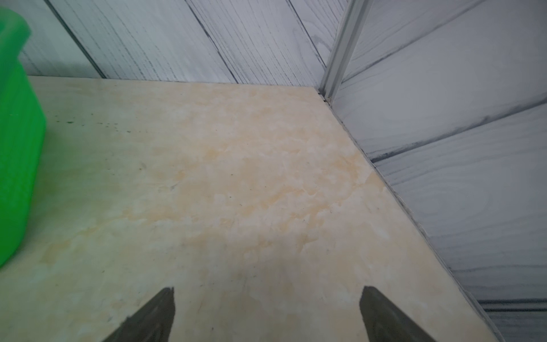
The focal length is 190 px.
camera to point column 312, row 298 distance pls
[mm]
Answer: approximately 159 millimeters
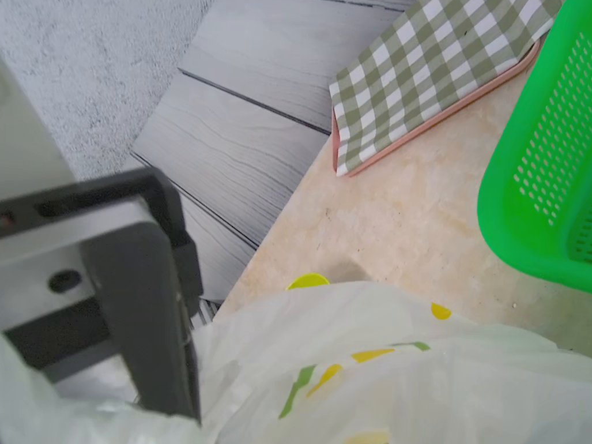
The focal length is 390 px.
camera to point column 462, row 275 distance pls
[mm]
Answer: approximately 365 millimeters
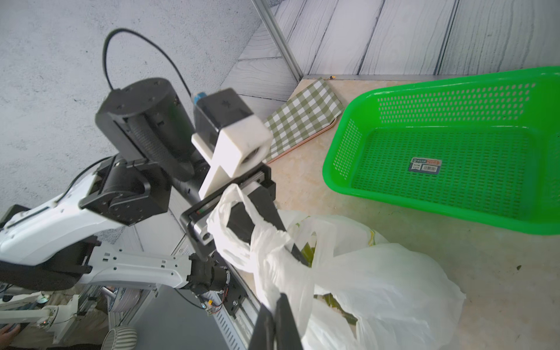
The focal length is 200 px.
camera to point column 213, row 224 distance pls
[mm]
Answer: approximately 159 millimeters
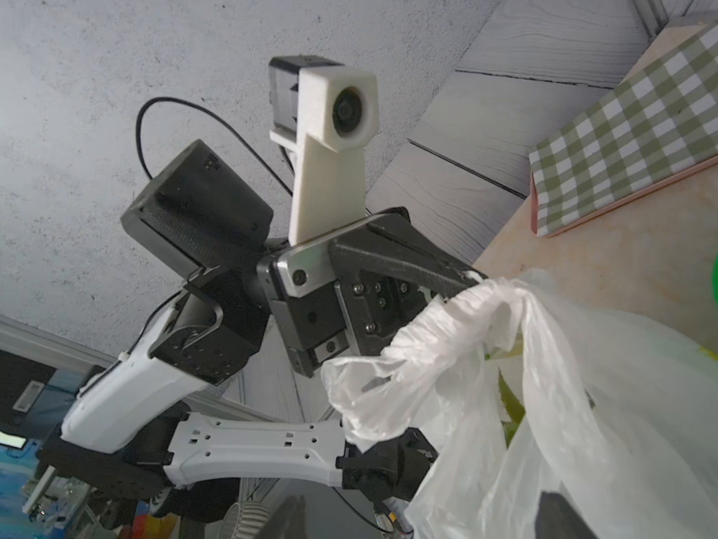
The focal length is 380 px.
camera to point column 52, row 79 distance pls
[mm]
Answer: approximately 556 millimeters
